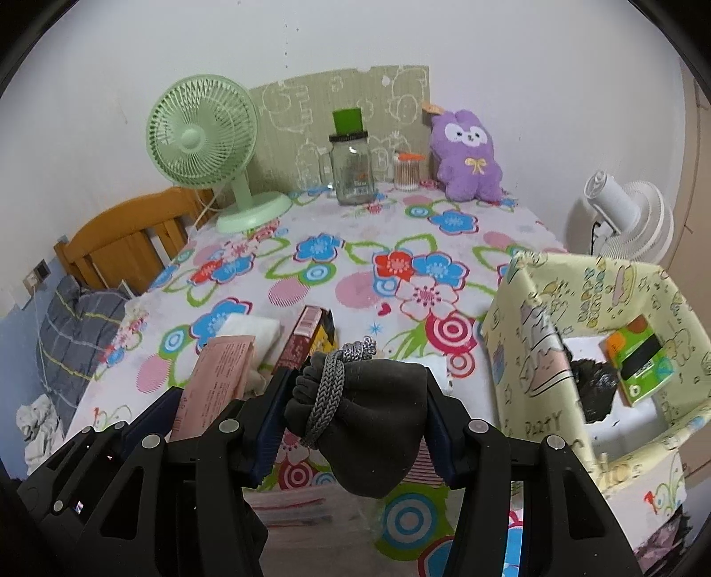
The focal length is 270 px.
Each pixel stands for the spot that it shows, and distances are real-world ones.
- How far does point (330, 535) sit from point (476, 313)?
- 23.8 centimeters
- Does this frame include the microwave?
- No
- Estimate the distance from the camera to point (139, 180).
- 55.8 centimeters
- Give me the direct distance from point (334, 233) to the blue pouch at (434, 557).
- Not in this picture
- Does the photo show a dark grey drawstring pouch?
- Yes
